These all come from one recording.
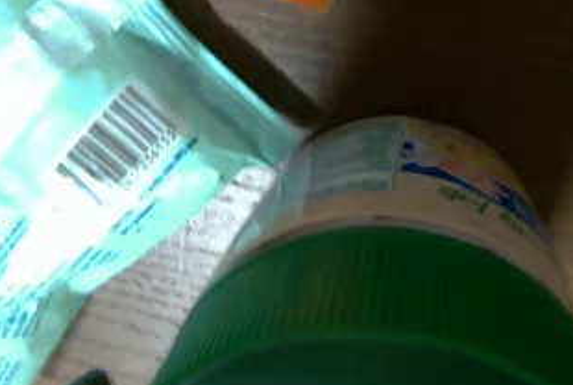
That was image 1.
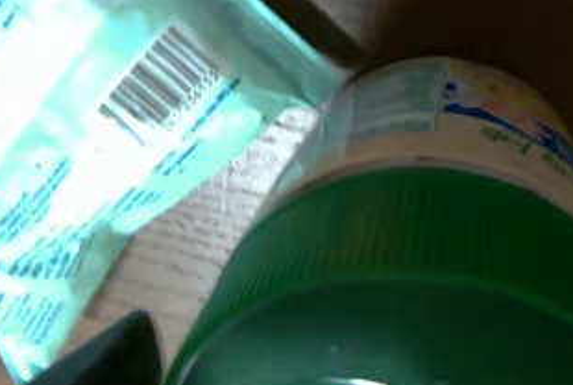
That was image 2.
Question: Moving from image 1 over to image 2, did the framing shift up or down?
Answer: down

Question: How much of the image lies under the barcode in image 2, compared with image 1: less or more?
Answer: more

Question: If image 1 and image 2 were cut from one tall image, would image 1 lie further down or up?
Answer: up

